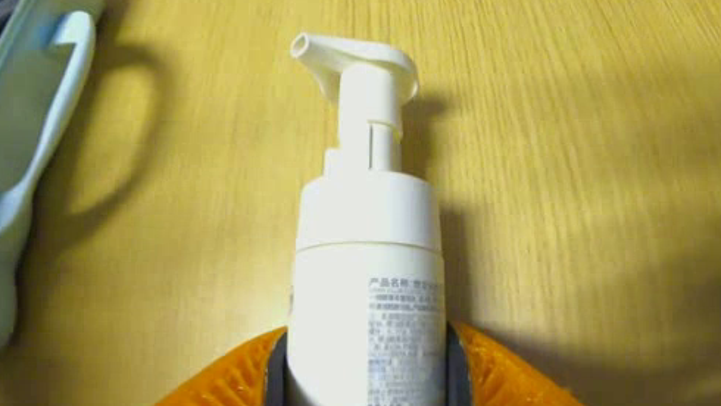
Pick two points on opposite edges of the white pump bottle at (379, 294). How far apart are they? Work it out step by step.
Physical size ≈ 4.2 cm
Endpoints: (292, 293), (444, 296)
Size in the image = sqrt((444 - 292)^2 + (296 - 293)^2) = 152 px
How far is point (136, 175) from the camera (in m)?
0.243
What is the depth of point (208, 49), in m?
0.278
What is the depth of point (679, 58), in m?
0.185
